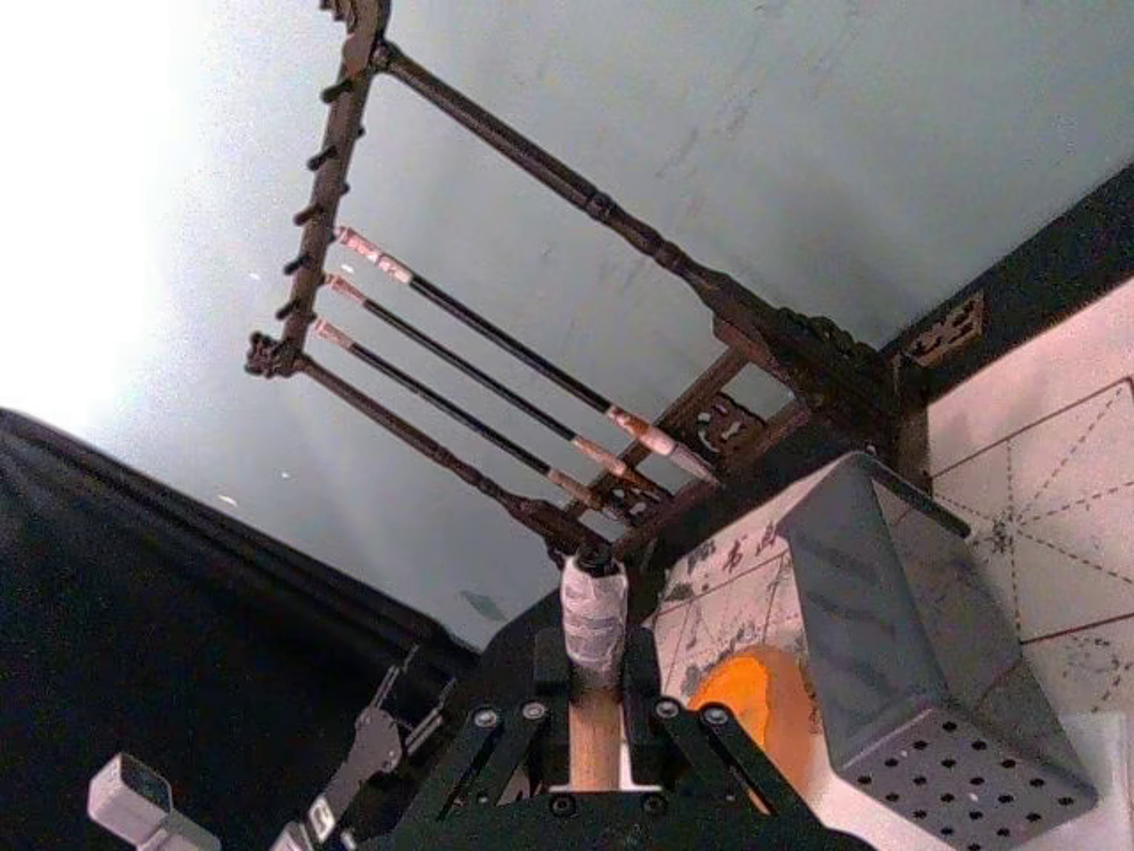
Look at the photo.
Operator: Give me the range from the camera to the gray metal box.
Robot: 0.179 m
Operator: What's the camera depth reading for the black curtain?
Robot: 0.980 m
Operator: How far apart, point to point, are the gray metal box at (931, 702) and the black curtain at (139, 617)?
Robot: 1.080 m
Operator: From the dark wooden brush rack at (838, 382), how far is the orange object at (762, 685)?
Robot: 0.151 m
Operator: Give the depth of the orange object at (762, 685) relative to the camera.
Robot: 0.324 m
